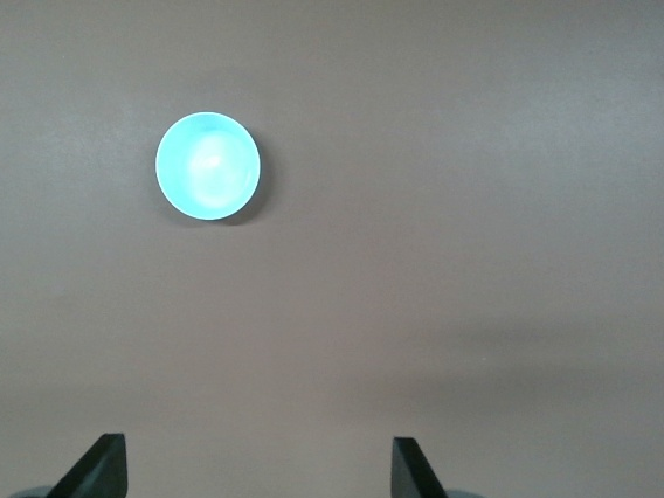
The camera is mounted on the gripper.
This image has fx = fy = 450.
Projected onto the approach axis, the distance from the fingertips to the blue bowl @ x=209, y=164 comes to 0.405 m.
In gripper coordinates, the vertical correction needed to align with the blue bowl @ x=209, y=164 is 0.157 m up.
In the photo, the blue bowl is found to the left of the gripper.
